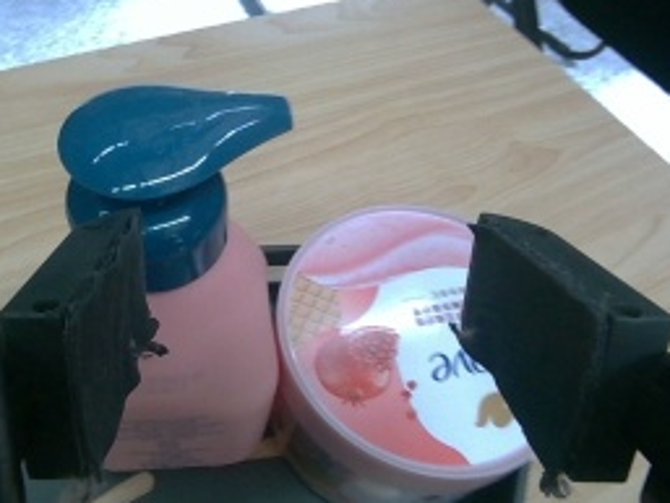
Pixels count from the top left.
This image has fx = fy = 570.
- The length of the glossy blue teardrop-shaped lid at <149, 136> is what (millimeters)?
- 43 mm
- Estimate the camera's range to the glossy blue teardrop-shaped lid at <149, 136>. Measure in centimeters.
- 11.9 cm
